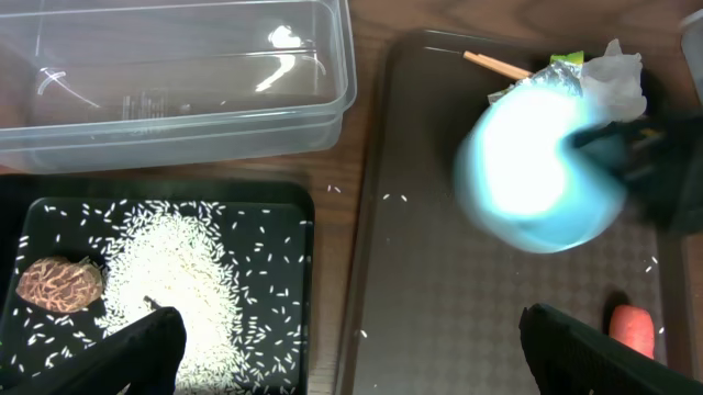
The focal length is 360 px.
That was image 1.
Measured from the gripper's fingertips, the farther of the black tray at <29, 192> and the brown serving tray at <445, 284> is the black tray.
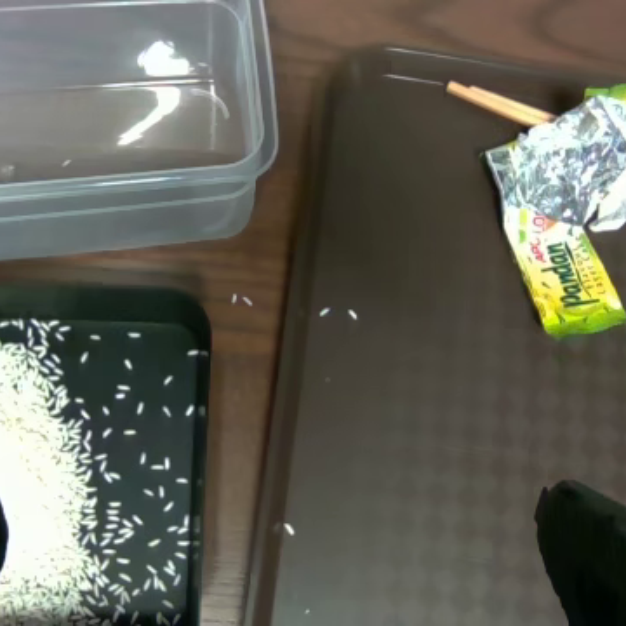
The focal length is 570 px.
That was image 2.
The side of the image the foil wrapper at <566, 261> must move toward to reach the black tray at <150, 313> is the left.
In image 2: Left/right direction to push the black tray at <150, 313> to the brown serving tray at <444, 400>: right.
